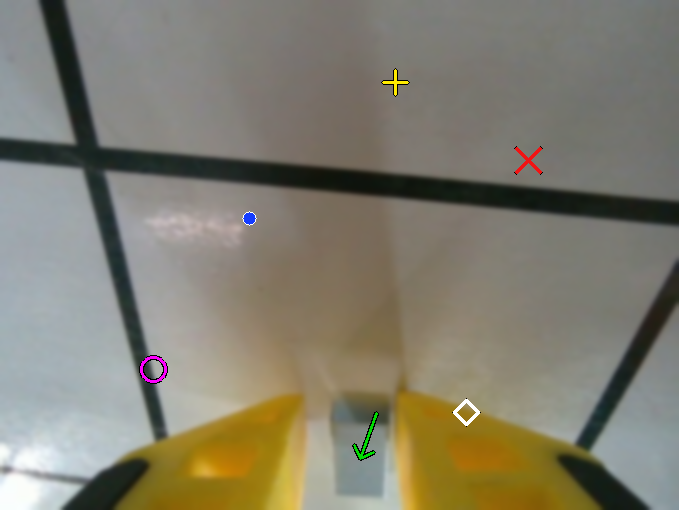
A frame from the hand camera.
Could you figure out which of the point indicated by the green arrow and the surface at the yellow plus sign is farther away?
point indicated by the green arrow
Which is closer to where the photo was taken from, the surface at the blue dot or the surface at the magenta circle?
surface at the blue dot
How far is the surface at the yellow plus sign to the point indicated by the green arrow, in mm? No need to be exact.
78
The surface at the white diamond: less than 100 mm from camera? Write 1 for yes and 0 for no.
1
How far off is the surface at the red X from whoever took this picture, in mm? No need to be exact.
62
